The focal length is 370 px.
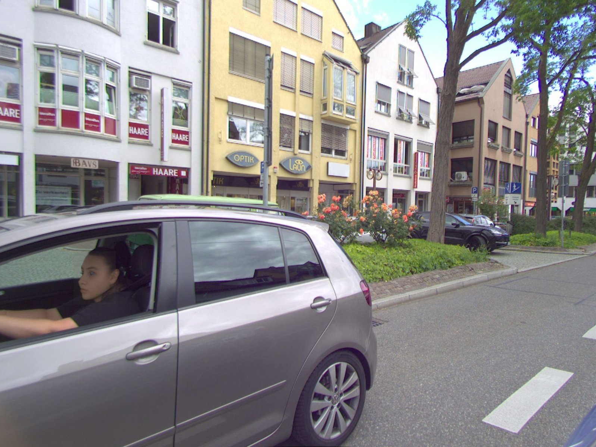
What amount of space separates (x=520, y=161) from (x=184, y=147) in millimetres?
34569

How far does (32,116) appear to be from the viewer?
45.1 ft

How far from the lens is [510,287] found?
7.86 meters

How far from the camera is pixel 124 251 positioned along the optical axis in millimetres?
2020

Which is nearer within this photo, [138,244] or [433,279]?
[138,244]

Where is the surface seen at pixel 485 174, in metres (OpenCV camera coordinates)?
(16.73, -4.16, 32.25)

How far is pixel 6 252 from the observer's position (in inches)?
59.1

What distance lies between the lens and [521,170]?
3823cm

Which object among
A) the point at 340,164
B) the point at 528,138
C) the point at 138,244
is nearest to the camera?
the point at 138,244

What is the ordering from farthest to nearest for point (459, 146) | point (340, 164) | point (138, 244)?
point (459, 146) > point (340, 164) > point (138, 244)

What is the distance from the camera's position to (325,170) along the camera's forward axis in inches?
917

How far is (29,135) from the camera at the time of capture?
13.7m

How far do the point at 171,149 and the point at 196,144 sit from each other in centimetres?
121

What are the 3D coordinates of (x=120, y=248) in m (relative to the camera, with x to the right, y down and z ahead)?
(-0.98, 0.13, 2.09)

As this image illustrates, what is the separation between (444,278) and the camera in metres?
7.97

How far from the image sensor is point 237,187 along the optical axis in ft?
72.7

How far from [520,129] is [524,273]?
1333 inches

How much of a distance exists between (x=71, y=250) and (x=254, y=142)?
18704 millimetres

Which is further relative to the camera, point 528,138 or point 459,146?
point 528,138

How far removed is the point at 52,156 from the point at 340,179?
15.6 m

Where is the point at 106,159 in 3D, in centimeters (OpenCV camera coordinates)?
(-786, -254, 1547)

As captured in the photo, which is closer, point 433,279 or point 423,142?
point 433,279

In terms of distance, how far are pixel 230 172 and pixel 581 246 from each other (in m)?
17.3
